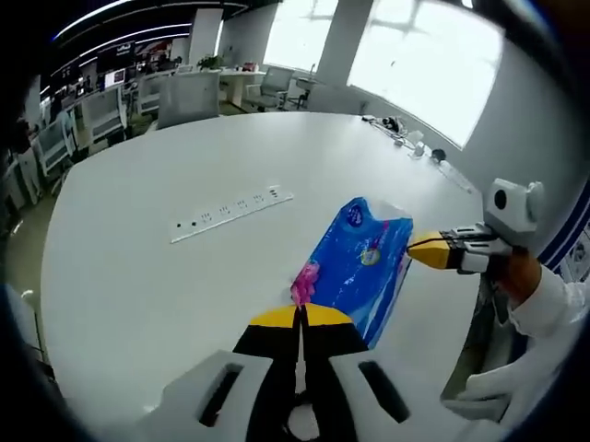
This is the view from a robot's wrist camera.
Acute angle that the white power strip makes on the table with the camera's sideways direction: 38 degrees
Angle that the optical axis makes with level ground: 46 degrees
